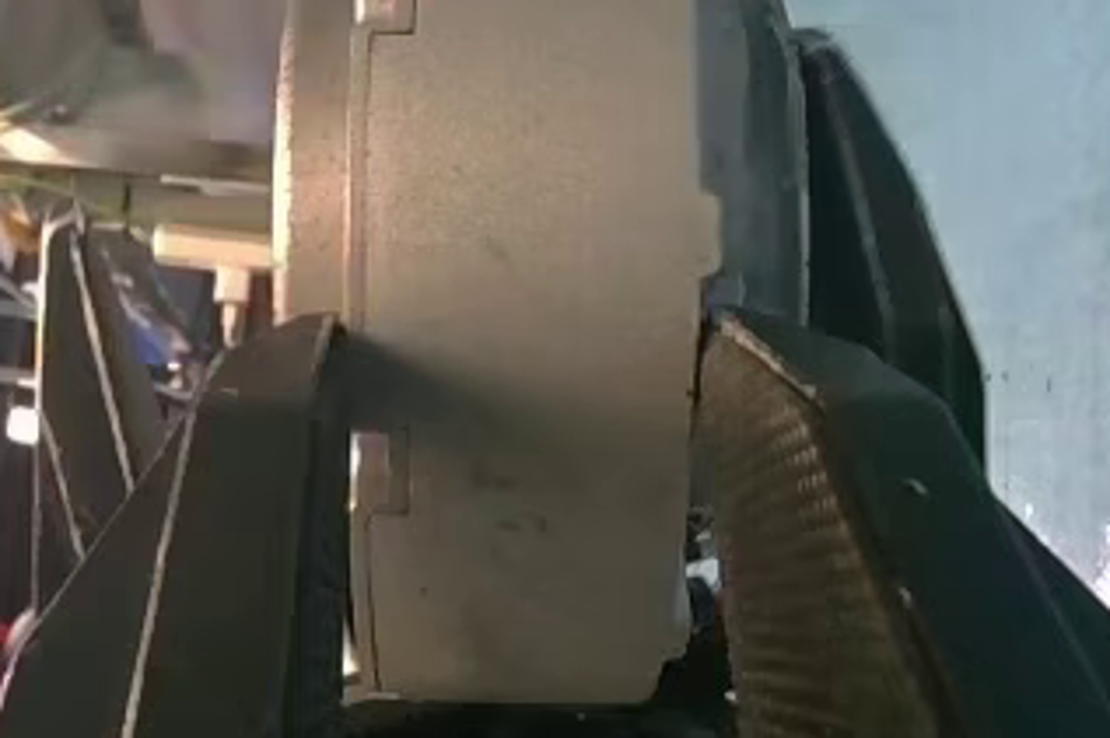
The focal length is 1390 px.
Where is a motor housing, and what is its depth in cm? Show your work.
Position in the image: (540, 236)
Endpoints: (274, 234), (719, 234)
Span in the image = 719 − 274 = 445 px
Real span ≈ 3.3 cm
Distance from the camera = focal length × real span ÷ span in the image = 1390 × 3.3 ÷ 445 = 10.3 cm
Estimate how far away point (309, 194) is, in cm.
10.7
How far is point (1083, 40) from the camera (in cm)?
30.3
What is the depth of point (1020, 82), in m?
0.33
